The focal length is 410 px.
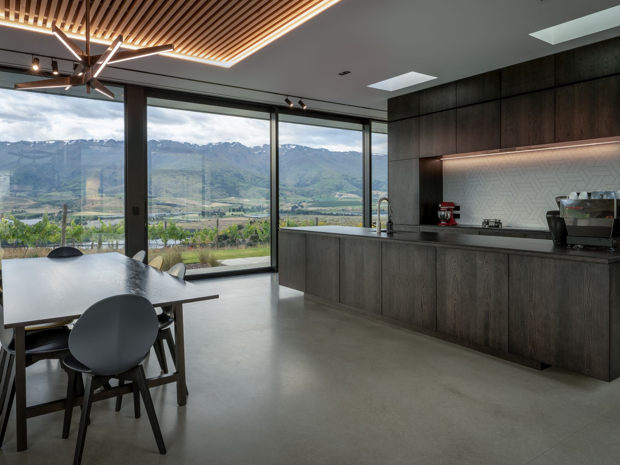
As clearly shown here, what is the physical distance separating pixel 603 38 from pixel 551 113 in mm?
897

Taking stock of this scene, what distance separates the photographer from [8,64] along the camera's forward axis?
15.9 feet

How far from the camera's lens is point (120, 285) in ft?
8.80

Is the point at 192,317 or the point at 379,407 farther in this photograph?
the point at 192,317

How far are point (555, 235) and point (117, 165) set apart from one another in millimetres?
5514

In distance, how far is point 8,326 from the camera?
1761 millimetres

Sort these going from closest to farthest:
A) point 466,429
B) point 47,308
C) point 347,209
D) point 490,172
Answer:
point 47,308
point 466,429
point 490,172
point 347,209

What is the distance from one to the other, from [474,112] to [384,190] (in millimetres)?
3167

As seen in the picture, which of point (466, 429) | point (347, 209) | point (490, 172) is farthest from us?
point (347, 209)

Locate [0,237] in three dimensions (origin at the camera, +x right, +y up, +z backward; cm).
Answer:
(-409, -6, -509)

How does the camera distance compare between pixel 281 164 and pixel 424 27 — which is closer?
pixel 424 27

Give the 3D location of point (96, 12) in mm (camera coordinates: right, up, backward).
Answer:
(-2066, 2131, -3742)

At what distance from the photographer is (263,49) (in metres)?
4.68

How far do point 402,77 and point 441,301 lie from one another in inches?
164

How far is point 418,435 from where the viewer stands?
94.7 inches

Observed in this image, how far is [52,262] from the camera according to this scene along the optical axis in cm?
375

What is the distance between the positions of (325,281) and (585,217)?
272cm

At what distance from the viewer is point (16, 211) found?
519 cm

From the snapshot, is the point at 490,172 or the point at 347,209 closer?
the point at 490,172

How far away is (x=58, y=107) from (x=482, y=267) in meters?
5.66

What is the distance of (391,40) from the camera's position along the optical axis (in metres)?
4.50

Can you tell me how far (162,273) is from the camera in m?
3.16

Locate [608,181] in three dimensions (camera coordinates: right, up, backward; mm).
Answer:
(3549, 620, -5335)
